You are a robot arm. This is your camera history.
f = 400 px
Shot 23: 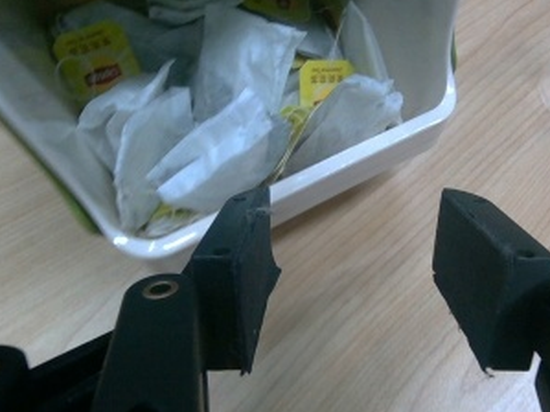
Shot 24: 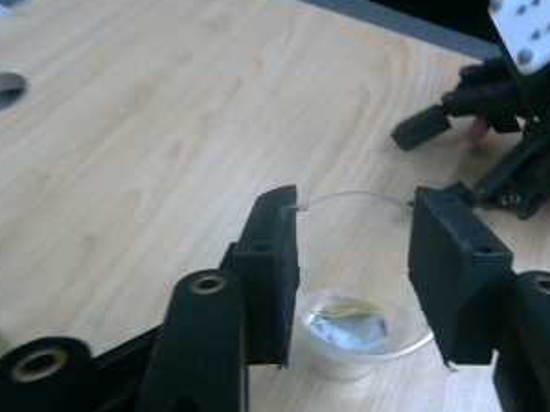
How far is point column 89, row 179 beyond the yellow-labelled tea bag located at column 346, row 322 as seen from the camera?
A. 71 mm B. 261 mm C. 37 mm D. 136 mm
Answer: A
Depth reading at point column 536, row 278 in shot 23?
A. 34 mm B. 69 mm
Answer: B
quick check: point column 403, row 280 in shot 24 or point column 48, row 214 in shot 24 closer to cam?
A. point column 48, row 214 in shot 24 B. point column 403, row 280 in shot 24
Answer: B
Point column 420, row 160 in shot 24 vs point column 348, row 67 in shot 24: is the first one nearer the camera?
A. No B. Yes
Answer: B
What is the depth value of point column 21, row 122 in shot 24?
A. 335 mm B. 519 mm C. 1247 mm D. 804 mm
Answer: A
